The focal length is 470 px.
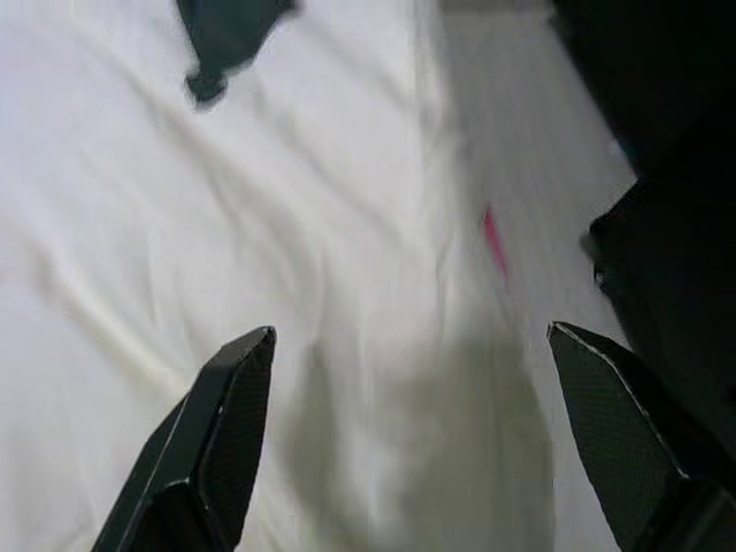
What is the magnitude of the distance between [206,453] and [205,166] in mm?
126

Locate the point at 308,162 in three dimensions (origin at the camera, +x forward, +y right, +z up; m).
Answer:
(0.173, -0.021, 0.039)

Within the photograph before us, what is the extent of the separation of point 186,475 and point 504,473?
12.1 cm

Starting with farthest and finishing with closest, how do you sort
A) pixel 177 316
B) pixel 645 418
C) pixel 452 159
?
pixel 452 159 > pixel 177 316 > pixel 645 418

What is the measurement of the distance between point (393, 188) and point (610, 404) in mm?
109

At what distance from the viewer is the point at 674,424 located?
0.071 metres

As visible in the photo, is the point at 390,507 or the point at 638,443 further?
the point at 390,507

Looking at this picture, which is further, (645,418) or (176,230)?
(176,230)

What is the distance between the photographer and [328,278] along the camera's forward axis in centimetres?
15.8

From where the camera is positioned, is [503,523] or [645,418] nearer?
[645,418]

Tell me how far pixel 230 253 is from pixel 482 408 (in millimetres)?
100

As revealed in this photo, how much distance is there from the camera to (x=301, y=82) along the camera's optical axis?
18.9 centimetres

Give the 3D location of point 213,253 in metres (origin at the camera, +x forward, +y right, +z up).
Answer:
(0.154, -0.050, 0.005)

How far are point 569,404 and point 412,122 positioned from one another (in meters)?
0.120

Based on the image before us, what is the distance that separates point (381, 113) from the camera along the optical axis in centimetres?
18.1

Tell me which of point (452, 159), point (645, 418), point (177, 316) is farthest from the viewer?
point (452, 159)

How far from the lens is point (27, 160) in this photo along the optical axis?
0.544ft

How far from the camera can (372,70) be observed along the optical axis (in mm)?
189

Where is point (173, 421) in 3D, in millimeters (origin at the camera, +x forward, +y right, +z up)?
(75, -31, -25)

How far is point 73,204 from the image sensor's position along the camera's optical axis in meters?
0.158

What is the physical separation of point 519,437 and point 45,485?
144 millimetres

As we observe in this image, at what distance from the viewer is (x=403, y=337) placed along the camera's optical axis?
15.7cm

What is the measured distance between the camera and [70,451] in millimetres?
130
